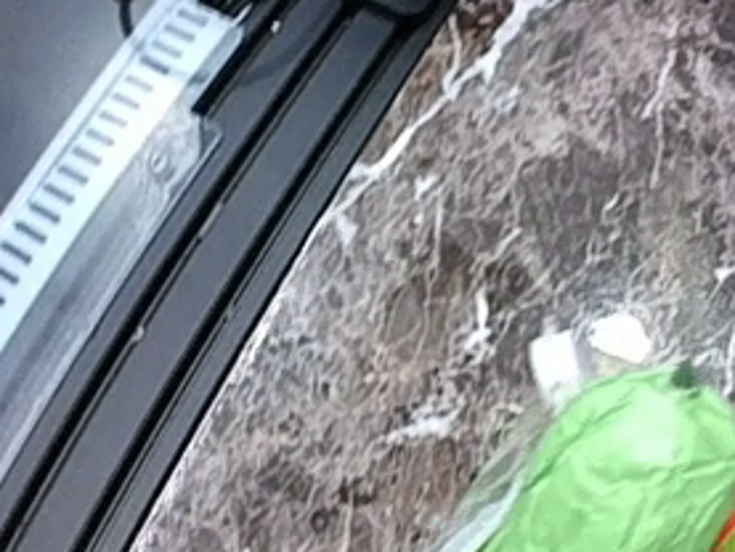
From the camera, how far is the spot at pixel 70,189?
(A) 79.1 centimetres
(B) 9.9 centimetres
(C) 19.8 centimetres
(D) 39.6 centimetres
(D)
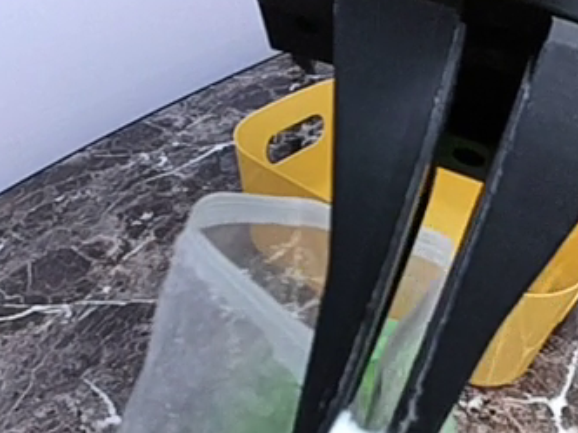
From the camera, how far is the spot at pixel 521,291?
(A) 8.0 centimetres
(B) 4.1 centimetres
(A)
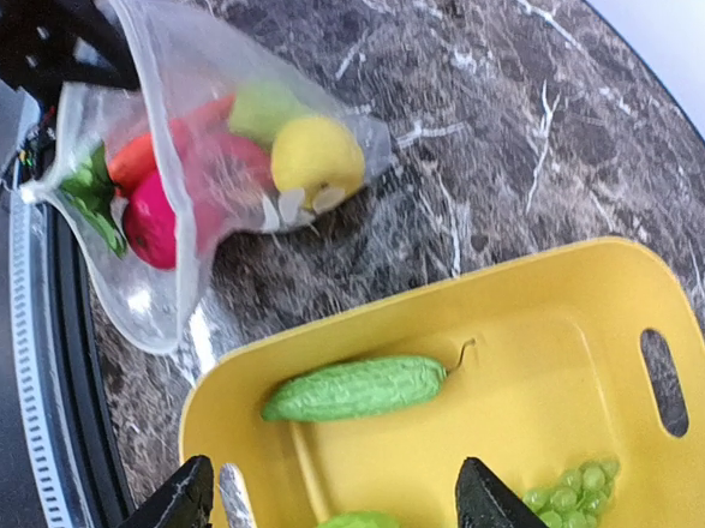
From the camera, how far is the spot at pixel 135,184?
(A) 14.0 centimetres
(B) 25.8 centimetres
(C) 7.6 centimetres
(B)
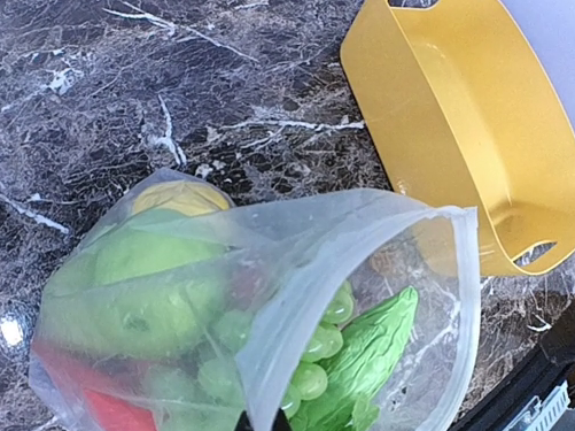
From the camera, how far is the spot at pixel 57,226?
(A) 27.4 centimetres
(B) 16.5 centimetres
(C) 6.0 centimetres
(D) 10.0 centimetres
(A)
